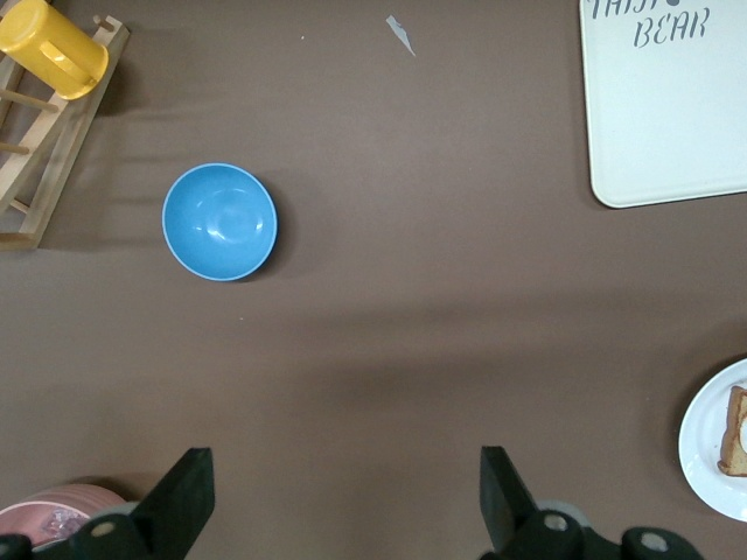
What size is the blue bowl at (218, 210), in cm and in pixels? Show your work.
Physical size ~ 13.6 cm
Edge pixels: (220, 163), (220, 280)
Size in the image = 280 - 163 = 117 px
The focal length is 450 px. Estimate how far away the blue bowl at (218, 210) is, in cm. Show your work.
Distance from the camera = focal length * physical size / size in the image = 450 * 13.6 / 117 = 52.3 cm
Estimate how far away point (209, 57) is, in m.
0.539
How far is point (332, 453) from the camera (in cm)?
60.2
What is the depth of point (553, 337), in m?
0.564
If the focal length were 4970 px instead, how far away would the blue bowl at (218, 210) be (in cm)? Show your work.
Distance from the camera = focal length * physical size / size in the image = 4970 * 13.6 / 117 = 577.7 cm
